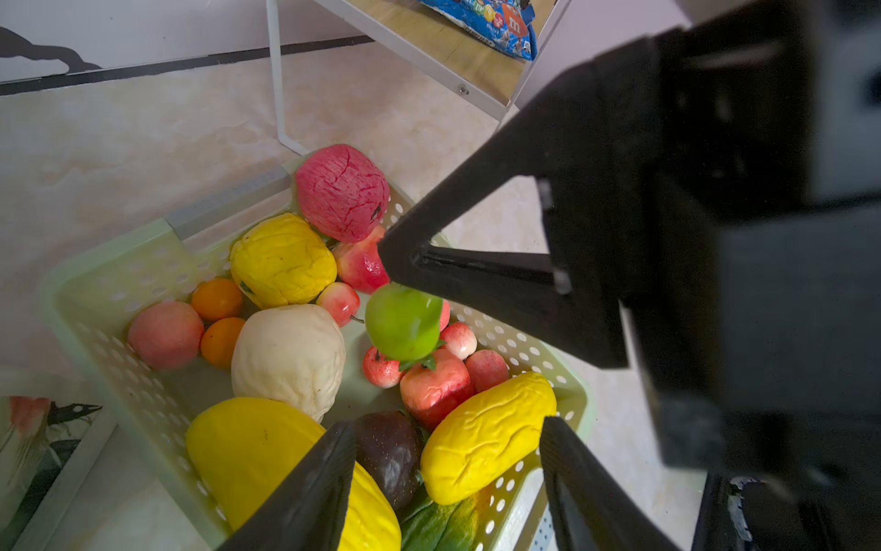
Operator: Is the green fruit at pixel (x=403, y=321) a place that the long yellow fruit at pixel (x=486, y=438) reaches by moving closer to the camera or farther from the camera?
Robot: closer
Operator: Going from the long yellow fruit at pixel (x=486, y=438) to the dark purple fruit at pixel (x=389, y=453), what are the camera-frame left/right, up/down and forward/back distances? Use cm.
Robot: 6.2 cm to the left, then 0.5 cm down, then 0.6 cm back
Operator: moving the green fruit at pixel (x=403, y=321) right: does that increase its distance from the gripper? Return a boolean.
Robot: false
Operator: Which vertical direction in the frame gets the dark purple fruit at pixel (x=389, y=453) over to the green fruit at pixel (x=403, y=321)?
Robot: up
